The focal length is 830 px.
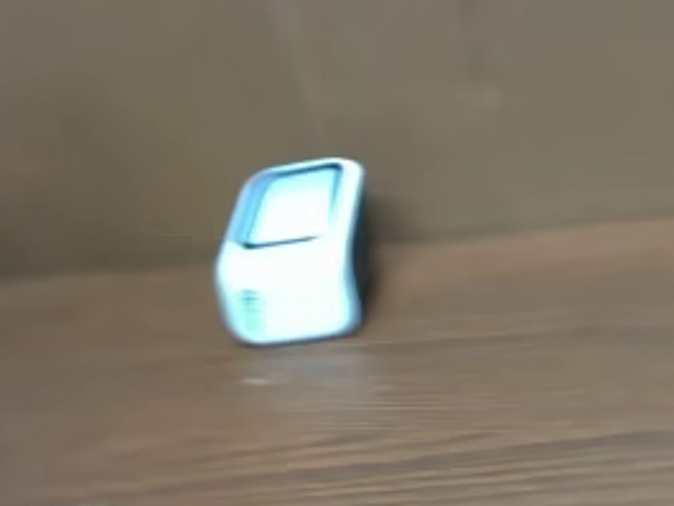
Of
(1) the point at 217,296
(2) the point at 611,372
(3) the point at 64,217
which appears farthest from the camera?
(3) the point at 64,217

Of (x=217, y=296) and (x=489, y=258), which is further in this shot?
(x=217, y=296)

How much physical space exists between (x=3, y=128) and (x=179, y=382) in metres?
0.382

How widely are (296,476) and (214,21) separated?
1.287 ft

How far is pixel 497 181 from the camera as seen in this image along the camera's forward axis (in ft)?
2.089

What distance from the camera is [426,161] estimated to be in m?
0.654

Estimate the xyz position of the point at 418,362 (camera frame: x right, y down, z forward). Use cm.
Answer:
(5.1, 6.7, 50.5)

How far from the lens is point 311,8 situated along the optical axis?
635 mm

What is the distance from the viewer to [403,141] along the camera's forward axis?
0.654m

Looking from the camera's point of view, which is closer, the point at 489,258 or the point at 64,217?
the point at 489,258

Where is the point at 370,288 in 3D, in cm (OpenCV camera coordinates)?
(2.7, 2.7, 62.3)

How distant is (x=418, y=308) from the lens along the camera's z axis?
1.870 feet

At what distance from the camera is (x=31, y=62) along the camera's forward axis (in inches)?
30.31

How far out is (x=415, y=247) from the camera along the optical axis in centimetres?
67.2

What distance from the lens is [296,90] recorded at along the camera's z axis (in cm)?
67.3

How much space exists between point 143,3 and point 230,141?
128mm

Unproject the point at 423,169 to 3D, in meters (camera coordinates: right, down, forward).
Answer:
(0.071, -0.067, 0.658)

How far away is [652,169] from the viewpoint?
0.582m

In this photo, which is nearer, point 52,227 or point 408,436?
point 408,436

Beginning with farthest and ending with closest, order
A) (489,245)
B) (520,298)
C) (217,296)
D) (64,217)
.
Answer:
(64,217) → (217,296) → (489,245) → (520,298)

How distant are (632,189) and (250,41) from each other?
12.59 inches

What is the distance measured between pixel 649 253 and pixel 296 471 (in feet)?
0.929

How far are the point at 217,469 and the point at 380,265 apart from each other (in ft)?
0.806
